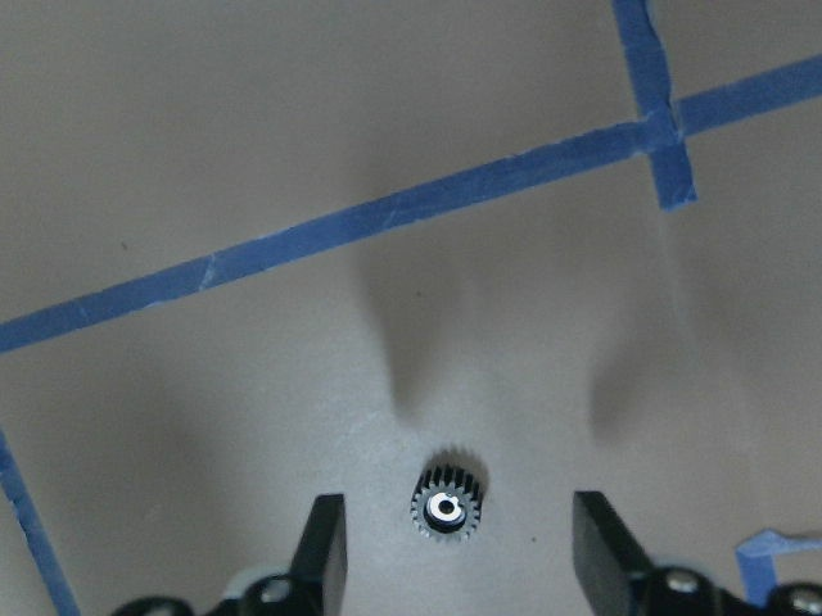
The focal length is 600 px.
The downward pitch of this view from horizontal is 75°.
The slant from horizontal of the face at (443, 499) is 10°.
